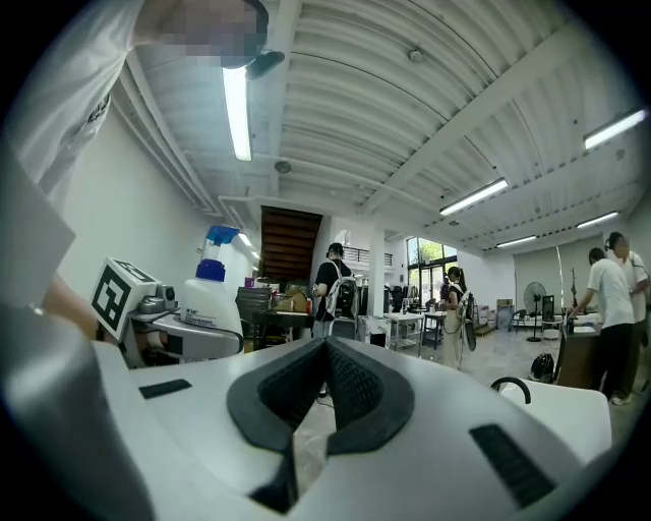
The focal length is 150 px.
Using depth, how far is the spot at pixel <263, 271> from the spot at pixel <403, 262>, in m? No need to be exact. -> 6.1
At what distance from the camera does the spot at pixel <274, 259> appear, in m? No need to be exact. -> 3.9
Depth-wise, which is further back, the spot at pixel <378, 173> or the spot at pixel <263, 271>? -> spot at pixel <263, 271>
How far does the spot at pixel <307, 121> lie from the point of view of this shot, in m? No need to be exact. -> 1.3
